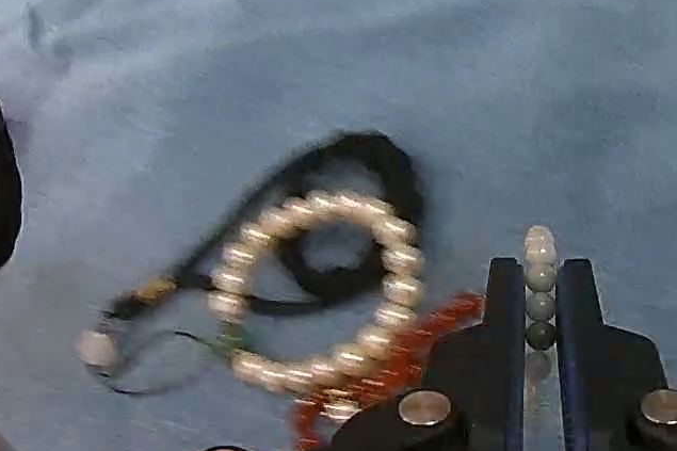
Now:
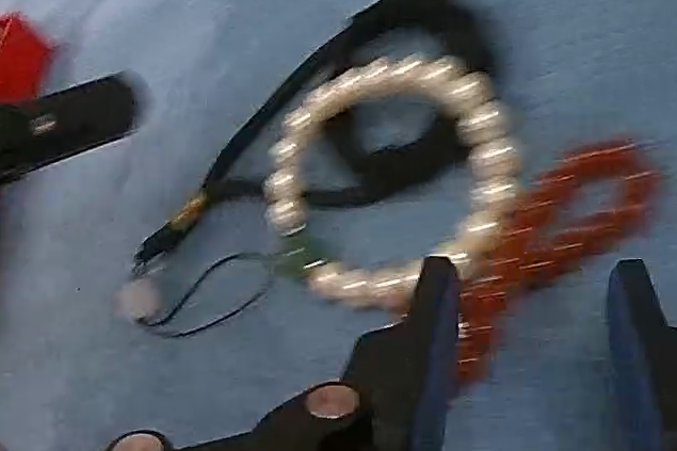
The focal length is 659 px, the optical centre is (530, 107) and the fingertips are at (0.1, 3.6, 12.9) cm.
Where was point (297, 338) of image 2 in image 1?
[230, 412]
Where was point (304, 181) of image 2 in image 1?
[249, 284]
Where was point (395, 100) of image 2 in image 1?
[341, 227]
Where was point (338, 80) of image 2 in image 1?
[293, 201]
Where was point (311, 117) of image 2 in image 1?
[266, 230]
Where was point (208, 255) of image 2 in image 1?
[159, 328]
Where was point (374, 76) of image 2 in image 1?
[326, 202]
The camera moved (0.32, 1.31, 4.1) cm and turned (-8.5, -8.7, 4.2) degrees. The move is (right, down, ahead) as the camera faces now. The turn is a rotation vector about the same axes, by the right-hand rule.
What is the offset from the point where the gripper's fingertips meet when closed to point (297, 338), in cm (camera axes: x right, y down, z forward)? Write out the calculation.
Same point in image 1: (230, 412)
Lens distortion: too large to triangulate
Estimated depth ≈ 15.1 cm
Right of the camera ≈ -5.8 cm
Down from the camera ≈ 5.8 cm
Offset = (right, down, depth) − fingertips = (-5.8, 5.8, 15.1) − (0.1, 3.6, 12.9) = (-5.9, 2.2, 2.2) cm
Is that point where the fingertips would close? no
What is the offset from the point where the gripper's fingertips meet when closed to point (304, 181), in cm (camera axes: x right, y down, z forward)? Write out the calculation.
Same point in image 1: (249, 284)
Lens distortion: too large to triangulate
Estimated depth ≈ 17.3 cm
Right of the camera ≈ -6.2 cm
Down from the camera ≈ 2.0 cm
Offset = (right, down, depth) − fingertips = (-6.2, 2.0, 17.3) − (0.1, 3.6, 12.9) = (-6.3, -1.6, 4.4) cm
Is that point where the fingertips would close? no
